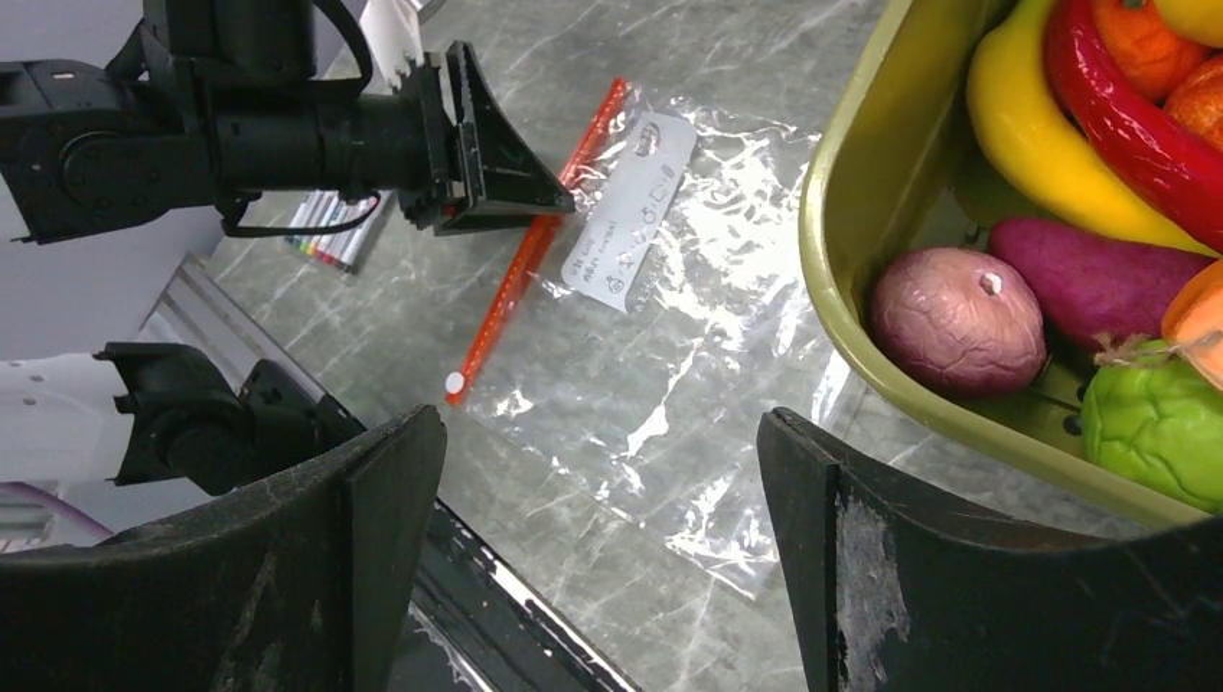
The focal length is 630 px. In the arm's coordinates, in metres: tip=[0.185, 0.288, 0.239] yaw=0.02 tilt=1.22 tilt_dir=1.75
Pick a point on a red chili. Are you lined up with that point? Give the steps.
Red chili: at (1166, 162)
Where the gripper would land if lowered vertically: (781, 495)
Offset right in the picture: about 0.174 m
Offset up in the picture: about 0.114 m
Picture right, in the arm's axes = (cos(yaw), sin(yaw)) = (cos(0.02), sin(0.02)) = (1.000, 0.020)
Picture up, in the arm's axes = (-sin(yaw), cos(yaw)) = (-0.020, 1.000)
Move = offset right * picture right + offset up * picture up = 0.174 * (1.000, 0.020) + 0.114 * (-0.020, 1.000) = (0.172, 0.117) m
Target = tip + move = (0.185, 0.288) + (0.172, 0.117) = (0.357, 0.405) m
Length of the move = sqrt(0.172^2 + 0.117^2) = 0.208 m
Lined up (within 0.02 m)? 0.208 >= 0.02, so no
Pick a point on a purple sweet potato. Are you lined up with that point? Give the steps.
Purple sweet potato: at (1106, 281)
Where the gripper would land if lowered vertically: (781, 495)
Offset right in the picture: about 0.153 m
Offset up in the picture: about 0.076 m
Picture right, in the arm's axes = (cos(yaw), sin(yaw)) = (cos(0.02), sin(0.02)) = (1.000, 0.020)
Picture up, in the arm's axes = (-sin(yaw), cos(yaw)) = (-0.020, 1.000)
Move = offset right * picture right + offset up * picture up = 0.153 * (1.000, 0.020) + 0.076 * (-0.020, 1.000) = (0.151, 0.079) m
Target = tip + move = (0.185, 0.288) + (0.151, 0.079) = (0.336, 0.367) m
Length of the move = sqrt(0.151^2 + 0.079^2) = 0.170 m
Lined up (within 0.02 m)? 0.170 >= 0.02, so no
